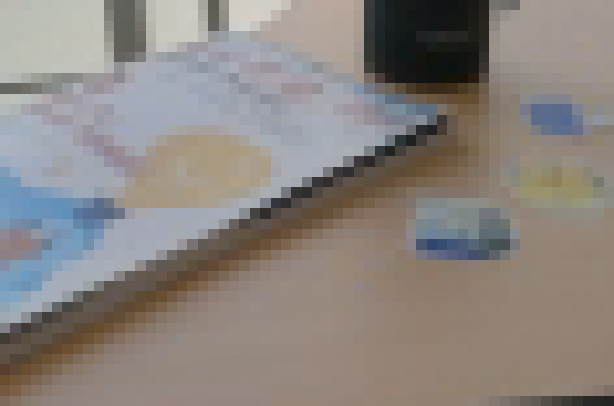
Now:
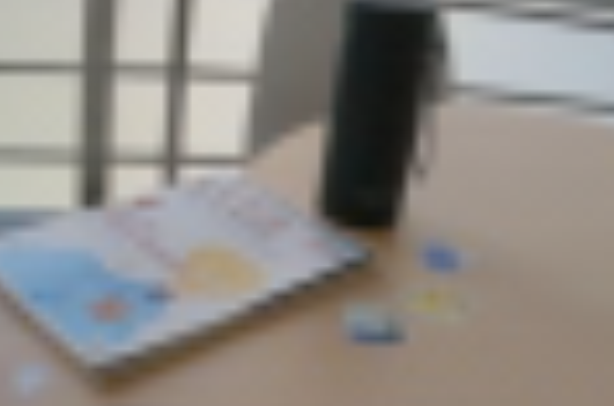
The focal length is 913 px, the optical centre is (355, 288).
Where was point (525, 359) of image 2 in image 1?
out of view
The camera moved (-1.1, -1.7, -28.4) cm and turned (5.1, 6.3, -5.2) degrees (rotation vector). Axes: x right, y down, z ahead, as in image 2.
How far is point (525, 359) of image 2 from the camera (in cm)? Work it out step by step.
In image 1: out of view, so can't triangulate
Depth ≈ 69.3 cm
